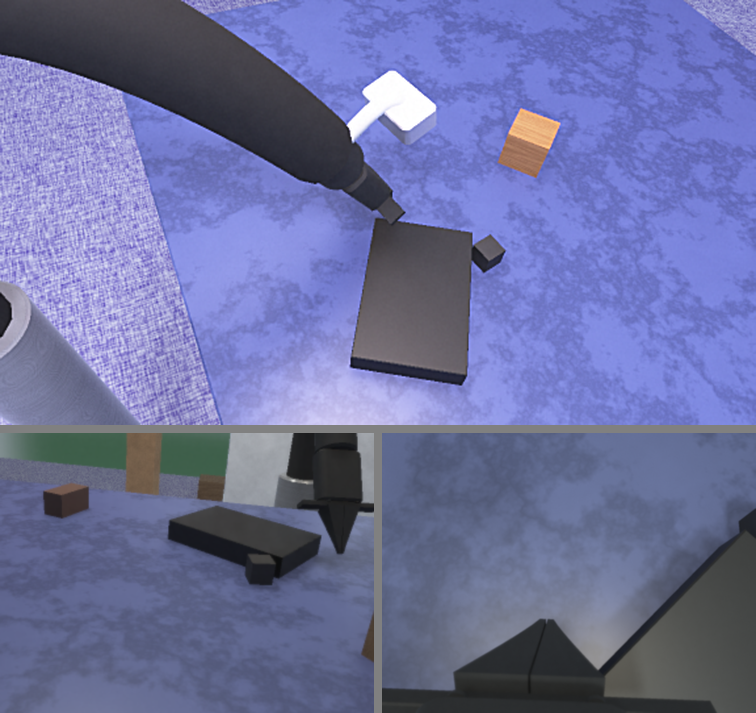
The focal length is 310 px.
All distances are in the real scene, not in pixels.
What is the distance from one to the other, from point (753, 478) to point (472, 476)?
152 millimetres

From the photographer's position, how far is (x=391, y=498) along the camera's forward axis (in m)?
0.166

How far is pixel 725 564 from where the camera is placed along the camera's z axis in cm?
13.1

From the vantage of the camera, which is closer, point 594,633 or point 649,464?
point 594,633

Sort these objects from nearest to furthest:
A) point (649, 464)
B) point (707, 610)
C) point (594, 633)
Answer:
point (707, 610) < point (594, 633) < point (649, 464)

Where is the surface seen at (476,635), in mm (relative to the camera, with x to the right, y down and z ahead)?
(-44, 30, 149)

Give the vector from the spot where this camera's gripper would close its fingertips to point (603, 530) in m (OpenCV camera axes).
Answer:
(0.027, -0.044, 0.026)

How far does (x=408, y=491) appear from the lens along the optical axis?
167mm

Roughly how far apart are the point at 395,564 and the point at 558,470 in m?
0.097

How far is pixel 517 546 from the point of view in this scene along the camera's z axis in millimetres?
160

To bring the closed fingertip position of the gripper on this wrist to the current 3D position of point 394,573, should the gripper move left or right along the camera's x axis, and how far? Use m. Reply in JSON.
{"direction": "left", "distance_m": 0.077}

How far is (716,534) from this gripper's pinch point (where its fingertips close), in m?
0.098

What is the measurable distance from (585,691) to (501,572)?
0.089 m

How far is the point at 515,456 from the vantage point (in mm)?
173

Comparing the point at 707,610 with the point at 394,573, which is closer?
the point at 707,610

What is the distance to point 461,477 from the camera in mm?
169

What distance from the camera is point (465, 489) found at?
16.8 cm

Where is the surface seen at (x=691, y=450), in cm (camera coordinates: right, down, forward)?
(6.8, -6.8, 17.4)

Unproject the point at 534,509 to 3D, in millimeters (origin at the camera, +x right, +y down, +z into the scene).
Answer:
(-18, -33, 165)

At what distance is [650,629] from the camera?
0.410ft

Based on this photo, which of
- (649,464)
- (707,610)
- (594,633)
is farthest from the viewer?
(649,464)

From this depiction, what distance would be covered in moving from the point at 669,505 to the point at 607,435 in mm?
53

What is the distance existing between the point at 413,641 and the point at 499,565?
54 mm

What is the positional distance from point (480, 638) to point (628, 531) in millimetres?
91

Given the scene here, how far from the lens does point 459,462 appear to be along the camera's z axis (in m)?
0.172
